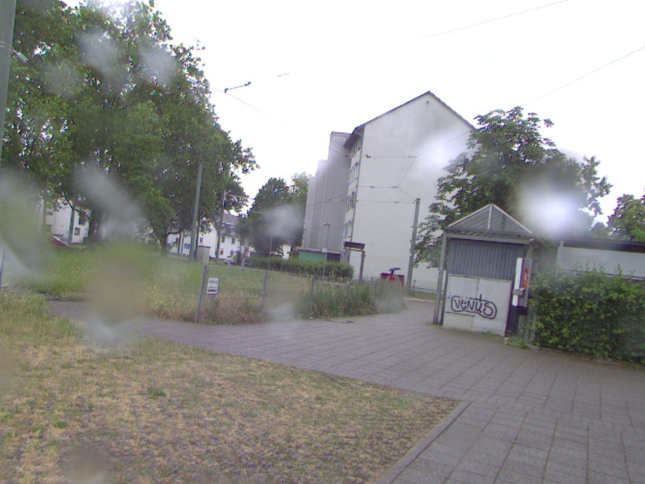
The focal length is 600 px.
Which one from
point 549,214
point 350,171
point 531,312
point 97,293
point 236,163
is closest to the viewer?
point 531,312

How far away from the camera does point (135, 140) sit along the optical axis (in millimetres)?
31283

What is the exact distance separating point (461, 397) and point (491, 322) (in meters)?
8.94

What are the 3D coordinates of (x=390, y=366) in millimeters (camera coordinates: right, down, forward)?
(986, 1789, 9111)

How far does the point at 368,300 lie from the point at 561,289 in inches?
315

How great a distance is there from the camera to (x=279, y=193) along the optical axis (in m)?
76.0

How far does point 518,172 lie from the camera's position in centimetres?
4058

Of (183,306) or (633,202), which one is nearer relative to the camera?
(183,306)

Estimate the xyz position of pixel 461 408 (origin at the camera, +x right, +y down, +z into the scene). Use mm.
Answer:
(1530, 1793, 6928)

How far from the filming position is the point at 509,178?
129ft

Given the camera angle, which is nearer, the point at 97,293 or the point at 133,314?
the point at 133,314

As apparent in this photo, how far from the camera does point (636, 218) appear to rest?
7727 centimetres

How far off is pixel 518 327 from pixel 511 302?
731 mm

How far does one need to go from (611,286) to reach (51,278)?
42.6 ft

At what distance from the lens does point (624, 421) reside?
7353 mm

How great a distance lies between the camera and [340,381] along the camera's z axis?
768cm

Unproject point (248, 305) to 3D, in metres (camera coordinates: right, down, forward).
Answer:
(-1.65, 1.33, 13.13)

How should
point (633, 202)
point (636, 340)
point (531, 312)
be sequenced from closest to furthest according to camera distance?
point (636, 340) → point (531, 312) → point (633, 202)

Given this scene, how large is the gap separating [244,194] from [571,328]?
171 ft

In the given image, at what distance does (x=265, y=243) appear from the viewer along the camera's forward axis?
7659 cm

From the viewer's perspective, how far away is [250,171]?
48.1 meters

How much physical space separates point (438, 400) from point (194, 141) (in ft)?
123

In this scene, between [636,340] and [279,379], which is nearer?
[279,379]
